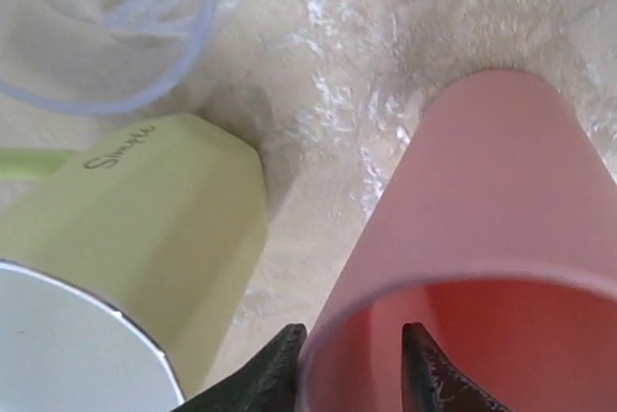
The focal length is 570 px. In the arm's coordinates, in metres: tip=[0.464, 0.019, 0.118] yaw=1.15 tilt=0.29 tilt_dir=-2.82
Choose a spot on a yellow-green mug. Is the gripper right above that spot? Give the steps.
Yellow-green mug: pixel (131, 251)
Spot straight below the gripper: (354, 335)
Offset right in the image ≈ -0.063 m
Offset up in the image ≈ 0.014 m
Image right, in the arm's axes = (cos(yaw), sin(yaw)) = (cos(1.15), sin(1.15)) = (0.408, 0.913)
Image up, in the arm's axes = (-sin(yaw), cos(yaw)) = (-0.913, 0.408)
Move = offset right * image right + offset up * image up = -0.063 * (0.408, 0.913) + 0.014 * (-0.913, 0.408) = (-0.038, -0.052) m
New position = tip + move = (0.464, 0.019) + (-0.038, -0.052) = (0.426, -0.033) m
Distance to move = sqrt((-0.038)^2 + (-0.052)^2) = 0.064 m
Lined up (within 0.02 m)? 0.064 >= 0.02, so no
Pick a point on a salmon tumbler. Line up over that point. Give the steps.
Salmon tumbler: pixel (524, 222)
Spot straight below the gripper: (354, 335)
Offset right in the image ≈ 0.036 m
Offset up in the image ≈ 0.049 m
Image right, in the arm's axes = (cos(yaw), sin(yaw)) = (cos(1.15), sin(1.15)) = (0.408, 0.913)
Image up, in the arm's axes = (-sin(yaw), cos(yaw)) = (-0.913, 0.408)
Move = offset right * image right + offset up * image up = 0.036 * (0.408, 0.913) + 0.049 * (-0.913, 0.408) = (-0.030, 0.053) m
New position = tip + move = (0.464, 0.019) + (-0.030, 0.053) = (0.434, 0.072) m
Distance to move = sqrt((-0.030)^2 + 0.053^2) = 0.061 m
Lined up already (within 0.02 m)? 0.061 >= 0.02, so no
